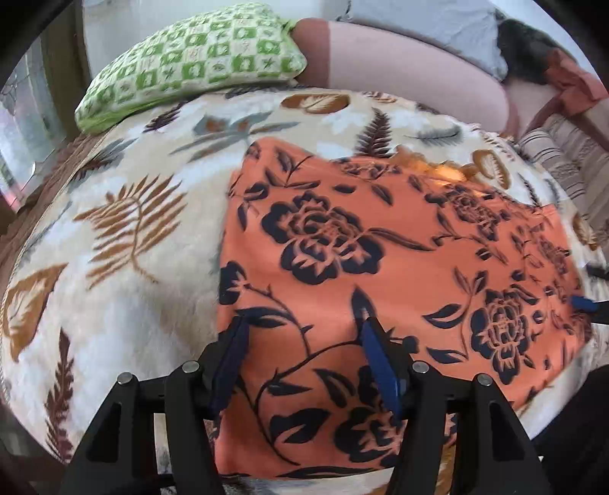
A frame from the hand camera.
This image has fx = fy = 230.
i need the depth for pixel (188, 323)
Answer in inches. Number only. 5.2
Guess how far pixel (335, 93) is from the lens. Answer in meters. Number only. 0.415
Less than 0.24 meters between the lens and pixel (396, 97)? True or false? False
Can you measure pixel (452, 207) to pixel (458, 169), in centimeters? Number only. 12.4
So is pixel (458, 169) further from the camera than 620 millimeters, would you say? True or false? False
